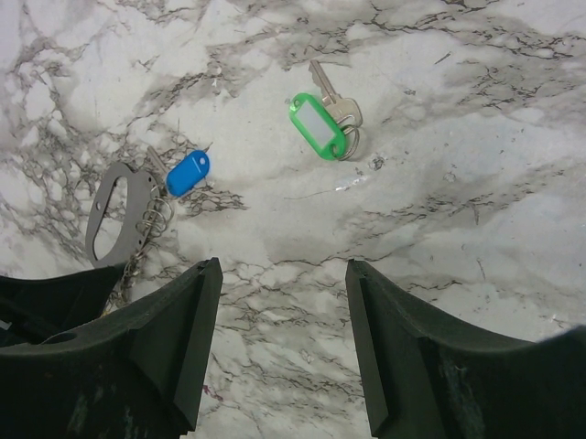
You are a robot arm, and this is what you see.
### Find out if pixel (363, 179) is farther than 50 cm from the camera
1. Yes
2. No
2

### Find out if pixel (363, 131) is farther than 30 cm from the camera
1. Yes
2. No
2

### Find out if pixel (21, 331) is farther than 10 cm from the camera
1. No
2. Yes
2

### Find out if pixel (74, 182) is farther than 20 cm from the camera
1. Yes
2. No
1

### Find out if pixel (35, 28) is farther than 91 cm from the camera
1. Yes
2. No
2

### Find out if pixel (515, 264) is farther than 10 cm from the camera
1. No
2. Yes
2

